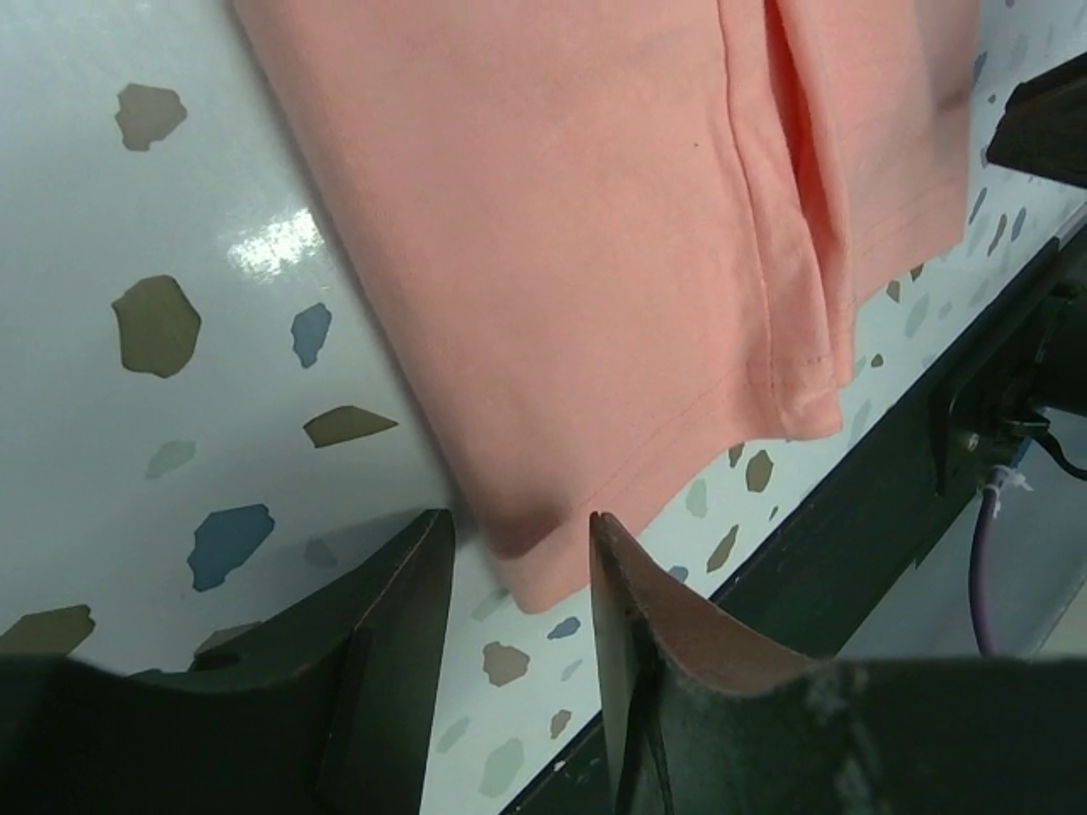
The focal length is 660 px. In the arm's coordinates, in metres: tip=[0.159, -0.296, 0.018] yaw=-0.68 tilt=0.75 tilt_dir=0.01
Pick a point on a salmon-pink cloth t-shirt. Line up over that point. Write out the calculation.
Salmon-pink cloth t-shirt: at (620, 216)
Going straight down, the gripper lands at: (505, 512)
Error right in the picture ≈ 0.034 m
Error up in the picture ≈ 0.063 m
Picture right, in the arm's axes = (cos(yaw), sin(yaw)) = (cos(-0.68), sin(-0.68)) = (0.778, -0.629)
Picture up, in the arm's axes = (-sin(yaw), cos(yaw)) = (0.629, 0.778)
Move = error right × picture right + error up × picture up = 0.034 × (0.778, -0.629) + 0.063 × (0.629, 0.778) = (0.066, 0.028) m
Target = tip + move = (0.159, -0.296) + (0.066, 0.028) = (0.225, -0.268) m
Distance to move = √(0.066² + 0.028²) = 0.072 m
Lined up before the move (within 0.02 m)? 0.072 ≥ 0.02, so no
